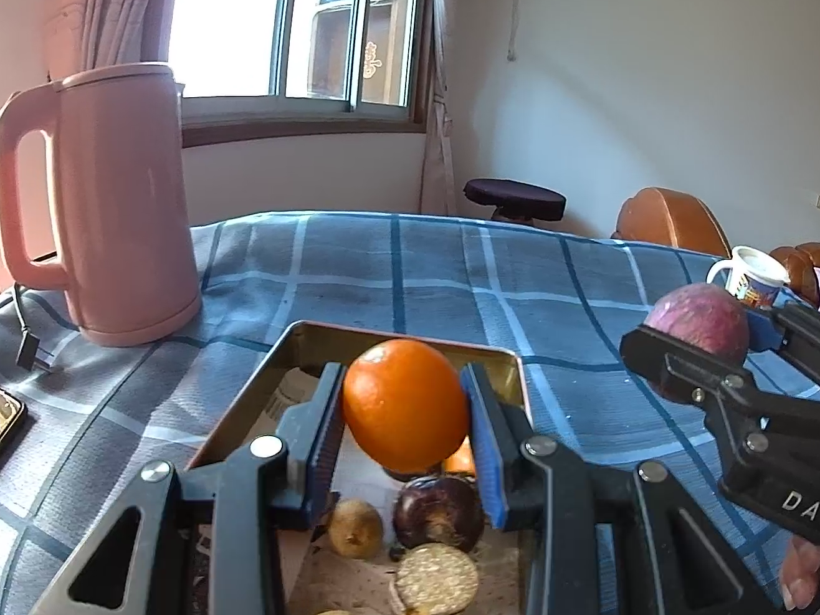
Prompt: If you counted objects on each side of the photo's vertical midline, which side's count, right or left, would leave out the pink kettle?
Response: Right

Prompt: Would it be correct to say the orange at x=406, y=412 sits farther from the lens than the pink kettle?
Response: No

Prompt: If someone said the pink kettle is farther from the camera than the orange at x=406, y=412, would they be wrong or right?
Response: Right

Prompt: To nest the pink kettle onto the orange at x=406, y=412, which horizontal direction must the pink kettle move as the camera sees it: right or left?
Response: Right

